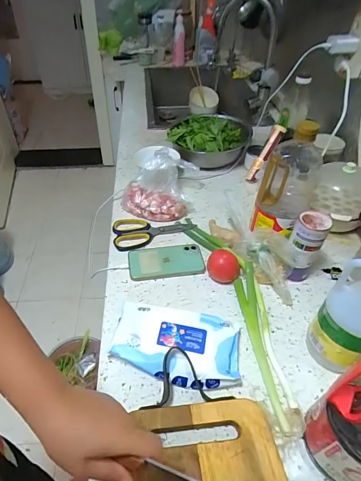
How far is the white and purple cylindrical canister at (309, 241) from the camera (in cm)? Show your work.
Edge pixels: (320, 211), (287, 279)
Real size parallel to the image plane ≈ 13.7 cm
Size in pixels = √((320 − 287)² + (279 − 211)²) = 76 px
Focal length ≈ 320 px
Depth = focal length × real size / size in pixels = 320 × 13.7 / 76 = 57.7 cm
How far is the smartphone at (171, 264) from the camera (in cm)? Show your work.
Edge pixels: (128, 266), (203, 258)
Real size parallel to the image plane ≈ 15.5 cm
Size in pixels = √((203 − 128)² + (266 − 258)²) = 75 px
Depth = focal length × real size / size in pixels = 320 × 15.5 / 75 = 66.1 cm
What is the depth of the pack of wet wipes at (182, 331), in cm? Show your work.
Edge pixels: (113, 335), (238, 359)
Real size parallel to the image plane ≈ 20.4 cm
Size in pixels = √((238 − 113)² + (359 − 335)²) = 127 px
Depth = focal length × real size / size in pixels = 320 × 20.4 / 127 = 51.4 cm
